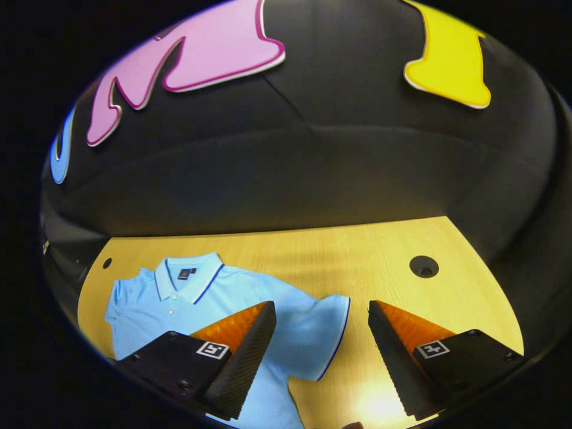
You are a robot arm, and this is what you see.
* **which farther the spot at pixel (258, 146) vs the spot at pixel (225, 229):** The spot at pixel (225, 229)
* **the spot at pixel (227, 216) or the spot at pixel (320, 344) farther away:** The spot at pixel (227, 216)
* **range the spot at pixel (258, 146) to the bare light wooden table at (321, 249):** 24 cm
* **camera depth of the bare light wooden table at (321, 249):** 36 cm
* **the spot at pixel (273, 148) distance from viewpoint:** 26 cm
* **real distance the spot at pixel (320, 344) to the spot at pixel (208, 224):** 34 cm
